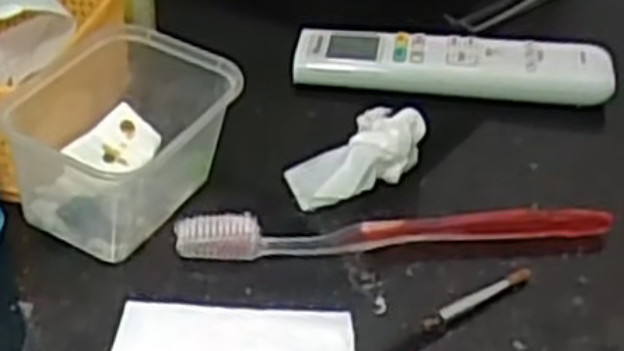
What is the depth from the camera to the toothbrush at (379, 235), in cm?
44.2
